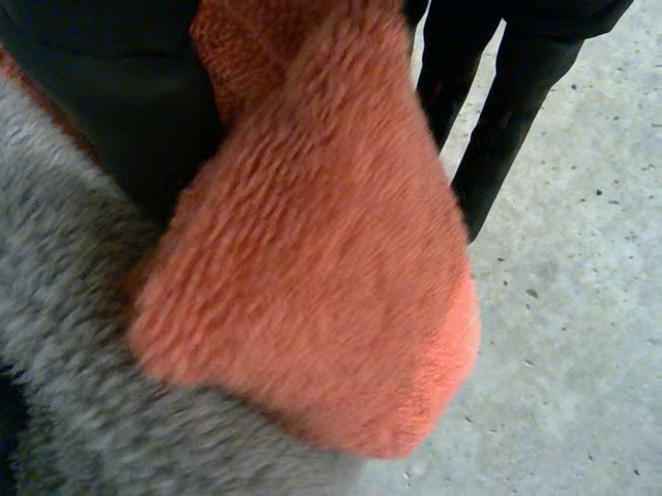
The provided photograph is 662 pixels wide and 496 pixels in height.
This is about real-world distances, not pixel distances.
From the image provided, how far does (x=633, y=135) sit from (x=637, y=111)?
0.101ft

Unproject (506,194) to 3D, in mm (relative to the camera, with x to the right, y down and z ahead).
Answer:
(216, -60, 491)

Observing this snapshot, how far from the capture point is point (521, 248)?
48.4 cm

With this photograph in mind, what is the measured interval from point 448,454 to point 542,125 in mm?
410

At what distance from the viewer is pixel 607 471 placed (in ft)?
1.493

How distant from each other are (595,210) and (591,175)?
0.139ft

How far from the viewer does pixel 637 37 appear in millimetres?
487

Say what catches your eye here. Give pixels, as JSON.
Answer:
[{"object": "orange cloth", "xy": [310, 258]}]

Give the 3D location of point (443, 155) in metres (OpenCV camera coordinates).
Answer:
(0.143, -0.110, 0.504)

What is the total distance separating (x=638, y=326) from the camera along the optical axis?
462 mm

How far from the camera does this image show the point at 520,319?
478 mm

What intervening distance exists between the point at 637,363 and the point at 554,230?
17.4 centimetres

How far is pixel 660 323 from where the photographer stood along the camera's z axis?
459mm

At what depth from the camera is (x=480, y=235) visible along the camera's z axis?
1.611 ft

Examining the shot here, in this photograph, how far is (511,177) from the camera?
49.2 centimetres
